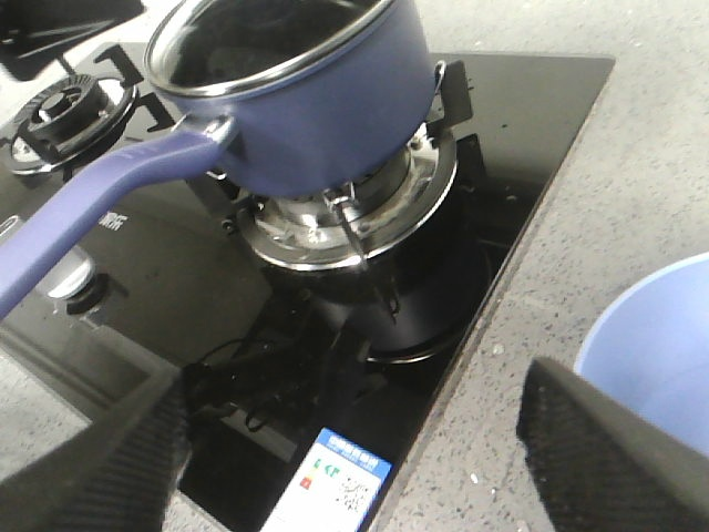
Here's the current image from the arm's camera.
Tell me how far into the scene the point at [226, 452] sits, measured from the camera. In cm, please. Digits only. 31.1
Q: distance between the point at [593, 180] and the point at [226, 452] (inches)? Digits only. 11.1
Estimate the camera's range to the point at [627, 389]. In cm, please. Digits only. 23.3
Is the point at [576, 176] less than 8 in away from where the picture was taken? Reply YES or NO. NO.
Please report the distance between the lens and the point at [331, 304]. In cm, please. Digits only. 35.7
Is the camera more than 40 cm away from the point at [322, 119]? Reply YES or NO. NO.
